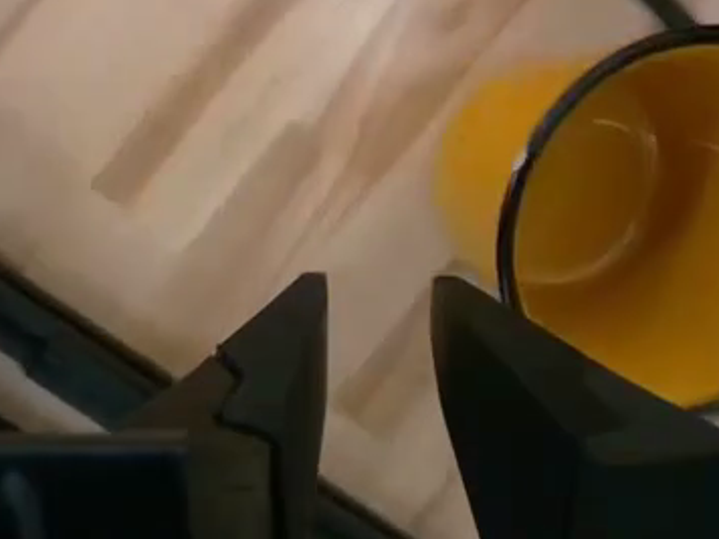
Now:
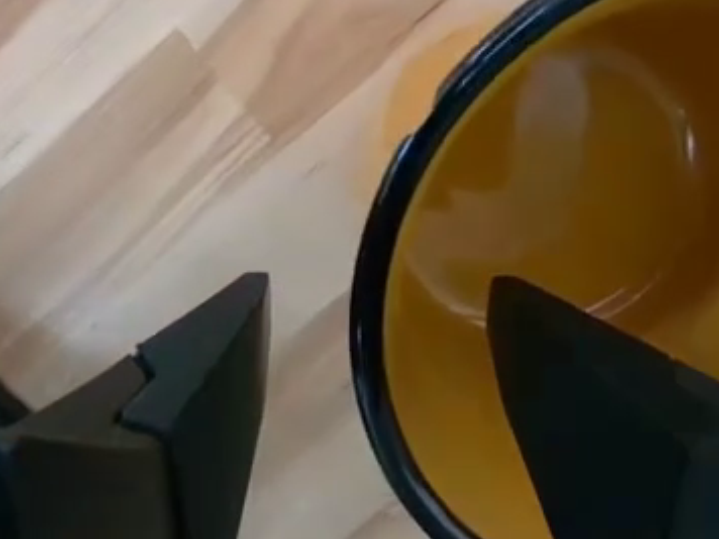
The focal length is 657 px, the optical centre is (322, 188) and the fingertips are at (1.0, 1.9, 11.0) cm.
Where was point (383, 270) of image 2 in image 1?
[511, 254]
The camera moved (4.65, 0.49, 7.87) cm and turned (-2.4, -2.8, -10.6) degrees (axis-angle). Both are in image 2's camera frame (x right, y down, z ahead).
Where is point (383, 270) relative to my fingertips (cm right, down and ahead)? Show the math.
Same point in image 1: (511, 254)
Lens distortion: small
Corrected for the turn = (511, 254) rotated by (2.4, 2.8, 10.6) degrees = (532, 264)
Parallax in x = 532 - 383 = 149 px
Pixels from centre = 532 - 322 = 210 px
Depth = (focal length * move right - pixels from centre * move ahead) / parallax = (657 * 4.65 - 210 * 7.87) / 149 = (3055.05 - 1652.7) / 149 = 1402.35 / 149 = 9.4 cm
Right of the camera = (x - centre x) * depth / focal length = (383 - 322) * 9.4 / 657 = 0.9 cm
Down from the camera = (y - centre y) * depth / focal length = (270 - 188) * 9.4 / 657 = 1.2 cm
From the fingertips = (right, down, depth) - fingertips = (0.9, 1.2, 9.4) - (1.0, 1.9, 11.0) = (-0.1, -0.7, -1.6) cm
Between the fingers? maybe
